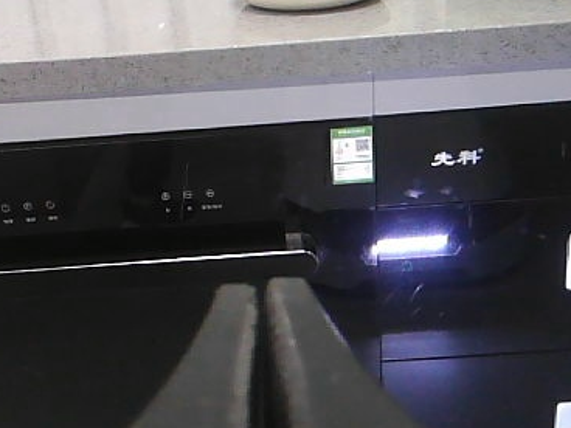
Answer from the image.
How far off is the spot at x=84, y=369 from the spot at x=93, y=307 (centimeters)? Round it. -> 9
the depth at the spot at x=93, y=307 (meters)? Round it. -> 0.88
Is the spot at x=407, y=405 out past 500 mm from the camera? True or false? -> true
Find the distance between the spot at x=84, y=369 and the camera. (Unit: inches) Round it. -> 36
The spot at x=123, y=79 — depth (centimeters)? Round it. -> 76
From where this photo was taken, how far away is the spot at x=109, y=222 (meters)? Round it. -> 0.84
